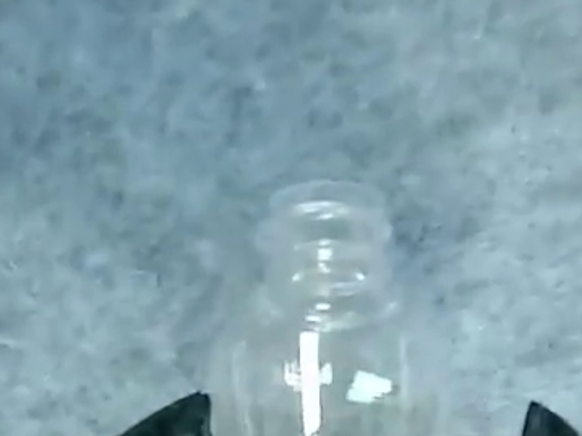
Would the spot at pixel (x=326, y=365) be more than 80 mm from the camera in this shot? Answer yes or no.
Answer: Yes.
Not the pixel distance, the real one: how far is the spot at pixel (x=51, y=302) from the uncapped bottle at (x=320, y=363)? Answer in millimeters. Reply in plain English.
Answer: The Euclidean distance from the spot at pixel (x=51, y=302) to the uncapped bottle at (x=320, y=363) measures 55 mm.
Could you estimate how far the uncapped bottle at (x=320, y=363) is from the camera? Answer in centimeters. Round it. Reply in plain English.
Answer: The camera is separated from the uncapped bottle at (x=320, y=363) by 13 cm.
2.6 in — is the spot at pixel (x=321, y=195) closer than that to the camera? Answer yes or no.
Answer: No.
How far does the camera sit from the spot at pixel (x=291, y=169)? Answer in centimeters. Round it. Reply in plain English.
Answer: Looking through the camera, the spot at pixel (x=291, y=169) is about 13 cm away.
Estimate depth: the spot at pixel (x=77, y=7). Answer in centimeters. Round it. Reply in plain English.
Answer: The spot at pixel (x=77, y=7) sits 12 cm from the camera.
